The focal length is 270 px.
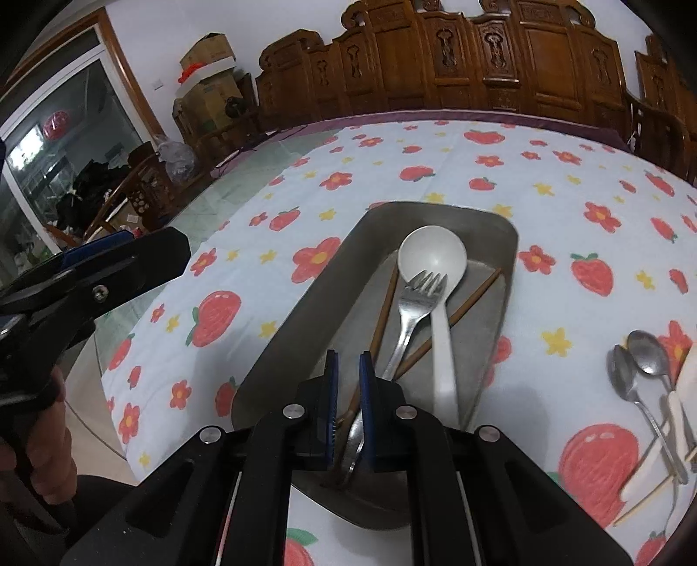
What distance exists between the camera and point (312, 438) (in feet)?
0.23

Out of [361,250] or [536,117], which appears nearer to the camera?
[361,250]

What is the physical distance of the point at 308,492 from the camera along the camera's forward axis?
0.10m

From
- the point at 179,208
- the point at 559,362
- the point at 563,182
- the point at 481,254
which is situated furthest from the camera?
the point at 179,208

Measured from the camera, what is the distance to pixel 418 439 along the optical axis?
65 mm

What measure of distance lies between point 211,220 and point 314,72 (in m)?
1.28

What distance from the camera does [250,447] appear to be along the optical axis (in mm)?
62

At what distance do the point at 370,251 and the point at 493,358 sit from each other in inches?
5.20

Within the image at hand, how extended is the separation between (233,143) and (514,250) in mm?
1806

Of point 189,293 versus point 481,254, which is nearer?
point 481,254

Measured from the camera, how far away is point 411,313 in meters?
0.18

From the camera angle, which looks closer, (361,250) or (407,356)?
(407,356)

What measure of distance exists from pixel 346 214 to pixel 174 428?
12.23 inches

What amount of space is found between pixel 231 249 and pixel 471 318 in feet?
1.09

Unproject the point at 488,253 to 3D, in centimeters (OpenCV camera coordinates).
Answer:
(11.5, -3.3, 19.5)

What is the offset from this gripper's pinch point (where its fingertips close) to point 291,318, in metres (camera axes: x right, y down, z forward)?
(-0.036, -0.021, 0.038)

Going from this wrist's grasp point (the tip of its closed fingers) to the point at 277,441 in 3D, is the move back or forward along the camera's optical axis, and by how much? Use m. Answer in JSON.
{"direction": "back", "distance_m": 0.064}

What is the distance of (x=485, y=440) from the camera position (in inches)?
2.37

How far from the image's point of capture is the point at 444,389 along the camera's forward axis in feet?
0.45

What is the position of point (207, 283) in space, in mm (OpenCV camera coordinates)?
(-190, -14, 330)

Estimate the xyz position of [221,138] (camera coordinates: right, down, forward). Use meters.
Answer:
(-0.798, -0.985, 1.354)

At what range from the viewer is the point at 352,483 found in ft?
0.44

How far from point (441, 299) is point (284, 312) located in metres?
0.14

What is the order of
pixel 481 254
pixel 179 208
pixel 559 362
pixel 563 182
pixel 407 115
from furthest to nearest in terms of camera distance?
pixel 179 208, pixel 407 115, pixel 563 182, pixel 481 254, pixel 559 362

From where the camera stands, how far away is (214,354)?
0.24 meters

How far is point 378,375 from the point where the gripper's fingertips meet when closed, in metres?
0.06

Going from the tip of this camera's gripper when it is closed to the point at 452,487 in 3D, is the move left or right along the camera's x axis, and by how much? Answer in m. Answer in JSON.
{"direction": "right", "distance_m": 0.024}
